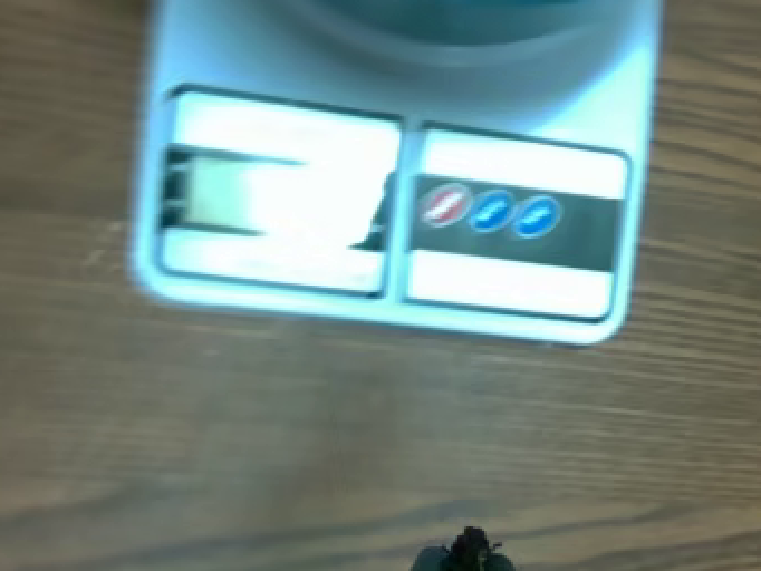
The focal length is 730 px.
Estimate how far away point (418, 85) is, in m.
0.221
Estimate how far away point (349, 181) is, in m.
0.219
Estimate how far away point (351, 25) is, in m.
0.212
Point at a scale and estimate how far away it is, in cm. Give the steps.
Location: (393, 177)
Endpoints: (145, 110), (644, 170)
Span in pixels = √((644 - 145)² + (170 - 110)²) = 503 px
Real span ≈ 15.3 cm
Distance = focal length × real span / span in pixels = 730 × 15.3 / 503 = 22.2 cm
